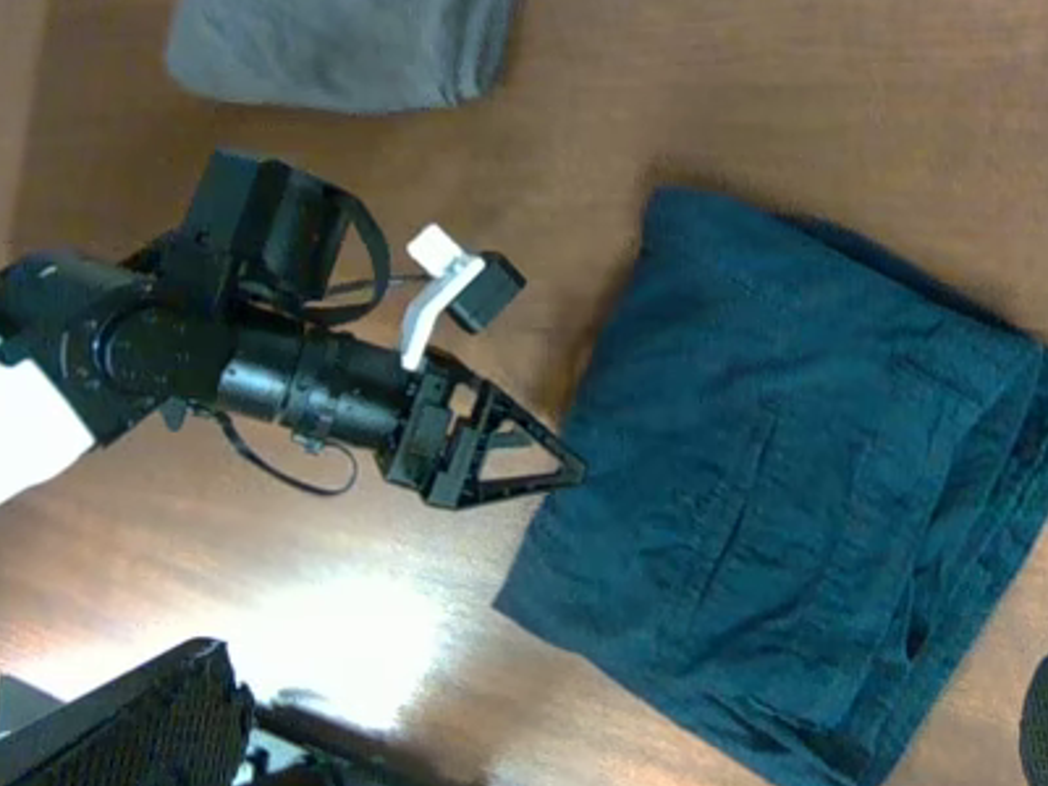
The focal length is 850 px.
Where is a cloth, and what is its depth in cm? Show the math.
Pixel: (829, 430)
Edges: (591, 366), (986, 613)
Apparent span = sqrt((986 - 591)^2 + (613 - 366)^2) = 466 px
Physical span ≈ 25.7 cm
Depth = focal length * physical span / apparent span = 850 * 25.7 / 466 = 46.9 cm
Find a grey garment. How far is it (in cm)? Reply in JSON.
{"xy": [344, 1], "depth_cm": 64.4}
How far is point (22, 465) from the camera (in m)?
0.33
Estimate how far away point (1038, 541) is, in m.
0.44
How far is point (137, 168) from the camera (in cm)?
79.4
